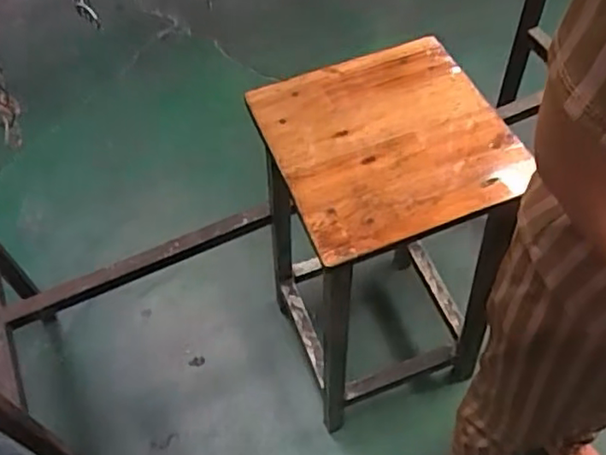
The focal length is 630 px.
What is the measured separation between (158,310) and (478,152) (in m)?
0.820

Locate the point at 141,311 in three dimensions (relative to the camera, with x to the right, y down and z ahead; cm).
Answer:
(-34.6, 18.0, 135.3)

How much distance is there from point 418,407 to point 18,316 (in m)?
0.731

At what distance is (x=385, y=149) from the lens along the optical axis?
79.2cm

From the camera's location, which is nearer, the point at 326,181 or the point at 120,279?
the point at 326,181

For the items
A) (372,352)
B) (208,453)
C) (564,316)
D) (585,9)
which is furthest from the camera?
(372,352)

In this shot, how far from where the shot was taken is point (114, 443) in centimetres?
122.2

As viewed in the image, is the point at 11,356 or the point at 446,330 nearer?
the point at 11,356

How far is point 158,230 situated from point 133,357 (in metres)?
0.340

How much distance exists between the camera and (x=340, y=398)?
1114 mm

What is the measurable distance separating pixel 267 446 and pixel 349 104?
68.7 cm

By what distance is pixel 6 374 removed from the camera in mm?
986

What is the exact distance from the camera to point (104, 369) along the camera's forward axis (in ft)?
4.291

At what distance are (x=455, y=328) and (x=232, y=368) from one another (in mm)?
450

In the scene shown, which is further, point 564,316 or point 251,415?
point 251,415

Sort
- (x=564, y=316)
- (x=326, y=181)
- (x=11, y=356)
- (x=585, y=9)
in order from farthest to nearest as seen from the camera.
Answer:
1. (x=11, y=356)
2. (x=326, y=181)
3. (x=564, y=316)
4. (x=585, y=9)

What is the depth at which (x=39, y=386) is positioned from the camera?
123.0 centimetres

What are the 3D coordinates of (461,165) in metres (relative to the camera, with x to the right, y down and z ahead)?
(0.194, -0.076, 0.773)

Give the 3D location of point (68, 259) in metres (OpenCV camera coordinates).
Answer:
(-0.568, 0.078, 1.534)

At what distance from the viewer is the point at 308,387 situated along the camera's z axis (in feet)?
4.025

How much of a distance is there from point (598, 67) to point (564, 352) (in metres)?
0.380

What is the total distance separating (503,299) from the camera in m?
0.632

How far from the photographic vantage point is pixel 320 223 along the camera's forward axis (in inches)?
28.87
